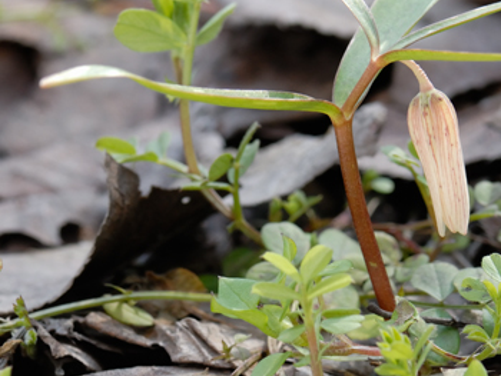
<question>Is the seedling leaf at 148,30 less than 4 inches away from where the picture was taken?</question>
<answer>nope</answer>
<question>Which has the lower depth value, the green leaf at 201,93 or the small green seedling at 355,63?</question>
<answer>green leaf</answer>
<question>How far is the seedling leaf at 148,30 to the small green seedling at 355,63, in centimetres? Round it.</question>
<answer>4</answer>
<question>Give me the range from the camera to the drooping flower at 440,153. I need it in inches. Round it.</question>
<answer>6</answer>
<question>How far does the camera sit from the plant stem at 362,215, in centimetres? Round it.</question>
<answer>15</answer>
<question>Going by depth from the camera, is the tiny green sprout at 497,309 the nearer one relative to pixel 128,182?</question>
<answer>yep</answer>
